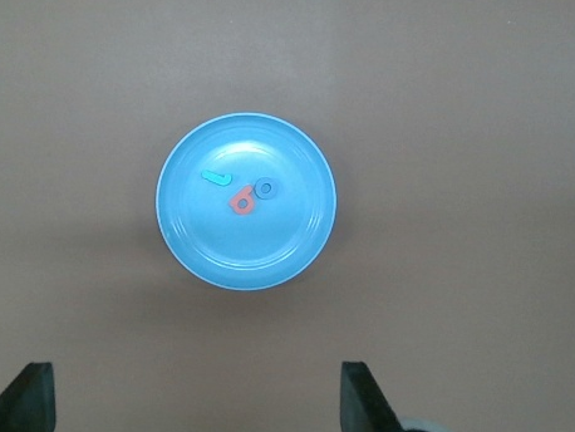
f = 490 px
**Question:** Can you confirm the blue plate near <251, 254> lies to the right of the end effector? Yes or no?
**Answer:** yes

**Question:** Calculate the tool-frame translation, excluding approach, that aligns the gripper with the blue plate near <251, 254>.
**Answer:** right 3.5 cm, down 4.7 cm

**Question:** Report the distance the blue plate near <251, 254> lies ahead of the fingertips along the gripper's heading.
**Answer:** ~39.1 cm

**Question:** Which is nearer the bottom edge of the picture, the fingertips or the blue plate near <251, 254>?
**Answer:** the fingertips

